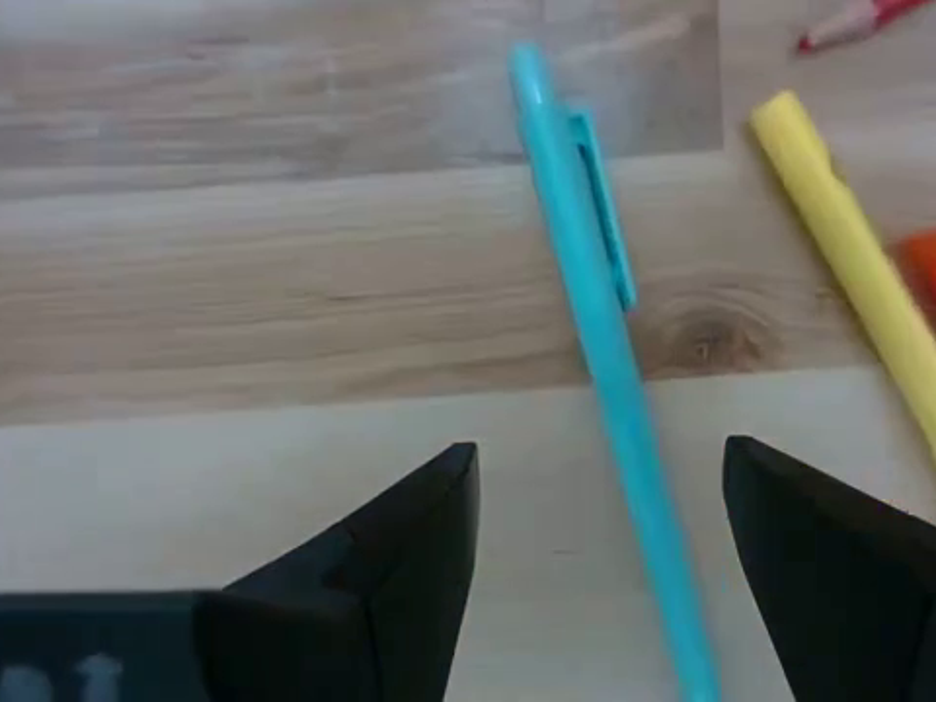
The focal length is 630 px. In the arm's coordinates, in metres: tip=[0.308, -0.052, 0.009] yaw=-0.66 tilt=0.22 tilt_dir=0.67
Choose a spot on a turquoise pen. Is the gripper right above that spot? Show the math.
Turquoise pen: at (605, 371)
Going straight down, the gripper lands at: (586, 440)
Offset right in the picture ~ 0.003 m
Offset up in the picture ~ 0.015 m
Picture right, in the arm's axes = (cos(yaw), sin(yaw)) = (cos(-0.66), sin(-0.66)) = (0.790, -0.613)
Picture up, in the arm's axes = (-sin(yaw), cos(yaw)) = (0.613, 0.790)
Move = offset right * picture right + offset up * picture up = 0.003 * (0.790, -0.613) + 0.015 * (0.613, 0.790) = (0.012, 0.010) m
Goal = tip + move = (0.308, -0.052) + (0.012, 0.010) = (0.320, -0.042) m
Distance to move = sqrt(0.012**2 + 0.010**2) = 0.016 m
Lined up (within 0.02 m)? 0.016 < 0.02, so yes
